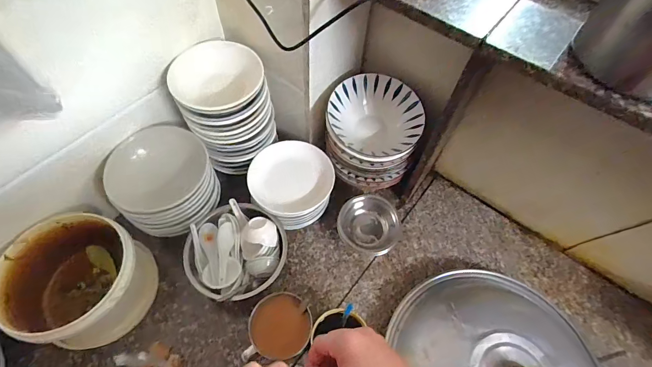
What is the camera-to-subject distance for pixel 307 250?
73.5 centimetres

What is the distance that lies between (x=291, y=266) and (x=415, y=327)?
267 mm

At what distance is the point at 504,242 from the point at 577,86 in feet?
1.496

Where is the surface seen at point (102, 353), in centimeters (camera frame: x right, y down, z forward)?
(-40.0, 30.4, 61.6)

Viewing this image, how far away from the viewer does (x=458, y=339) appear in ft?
1.879

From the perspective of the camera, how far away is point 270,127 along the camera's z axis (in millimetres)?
728

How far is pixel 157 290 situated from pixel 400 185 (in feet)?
1.834

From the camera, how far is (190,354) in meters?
0.618

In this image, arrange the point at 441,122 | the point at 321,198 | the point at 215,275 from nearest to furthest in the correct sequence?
the point at 441,122 → the point at 215,275 → the point at 321,198

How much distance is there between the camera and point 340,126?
689 millimetres

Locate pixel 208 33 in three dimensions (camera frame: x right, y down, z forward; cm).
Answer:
(-23.2, -29.7, 67.8)

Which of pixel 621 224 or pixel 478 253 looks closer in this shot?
pixel 621 224

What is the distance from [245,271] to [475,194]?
1.789 ft

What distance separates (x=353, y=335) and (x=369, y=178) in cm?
40.8

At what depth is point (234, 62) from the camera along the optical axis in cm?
65.1

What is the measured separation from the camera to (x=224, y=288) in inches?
25.00

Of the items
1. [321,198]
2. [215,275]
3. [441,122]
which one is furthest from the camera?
[321,198]

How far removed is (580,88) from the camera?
0.386m

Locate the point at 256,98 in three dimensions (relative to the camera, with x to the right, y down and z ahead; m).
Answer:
(-0.133, -0.161, 0.652)

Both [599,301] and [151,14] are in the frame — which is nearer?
[151,14]

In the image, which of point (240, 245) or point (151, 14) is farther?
point (240, 245)

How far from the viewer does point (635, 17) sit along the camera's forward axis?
0.355 meters

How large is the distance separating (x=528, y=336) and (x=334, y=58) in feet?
1.971
